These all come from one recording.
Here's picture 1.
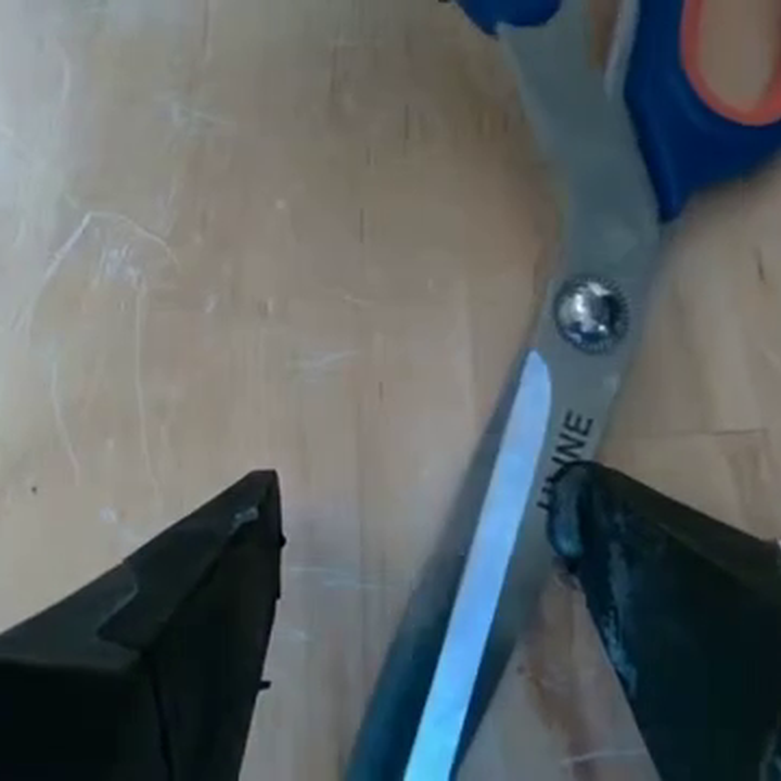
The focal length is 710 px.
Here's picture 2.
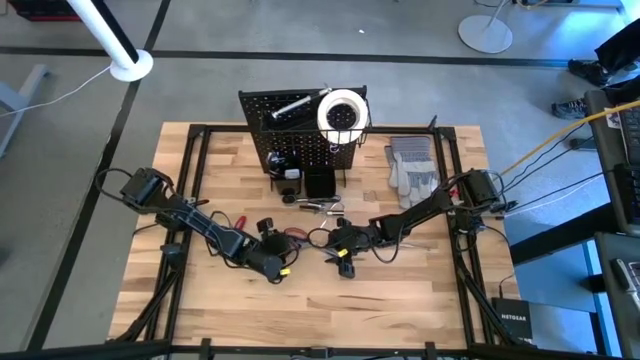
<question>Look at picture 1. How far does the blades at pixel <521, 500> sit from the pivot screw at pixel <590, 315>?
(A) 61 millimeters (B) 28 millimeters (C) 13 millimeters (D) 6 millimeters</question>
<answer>B</answer>
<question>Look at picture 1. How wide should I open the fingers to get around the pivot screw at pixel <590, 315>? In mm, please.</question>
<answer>11 millimeters</answer>
